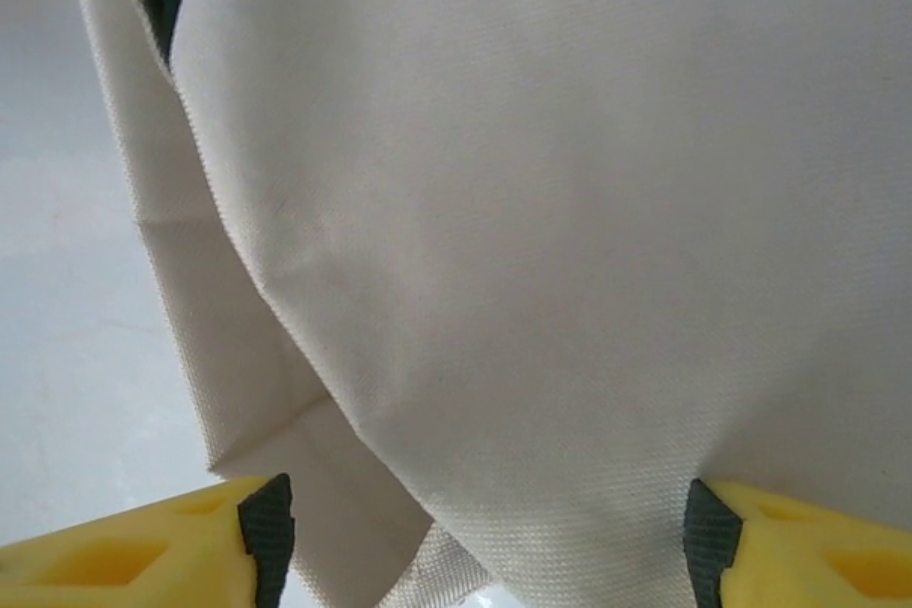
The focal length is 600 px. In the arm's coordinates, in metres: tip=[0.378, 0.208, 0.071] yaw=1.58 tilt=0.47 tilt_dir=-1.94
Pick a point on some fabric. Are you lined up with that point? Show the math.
Fabric: pixel (579, 219)
Spot straight below the gripper: (506, 482)
Error right in the picture ≈ 0.005 m
Error up in the picture ≈ 0.042 m
Picture right, in the arm's axes = (cos(yaw), sin(yaw)) = (cos(1.58), sin(1.58)) = (-0.009, 1.000)
Picture up, in the arm's axes = (-sin(yaw), cos(yaw)) = (-1.000, -0.009)
Move = error right * picture right + error up * picture up = 0.005 * (-0.009, 1.000) + 0.042 * (-1.000, -0.009) = (-0.042, 0.005) m
New position = tip + move = (0.378, 0.208) + (-0.042, 0.005) = (0.336, 0.213) m
Distance to move = sqrt((-0.042)^2 + 0.005^2) = 0.042 m
Lined up (within 0.02 m)? 0.042 >= 0.02, so no
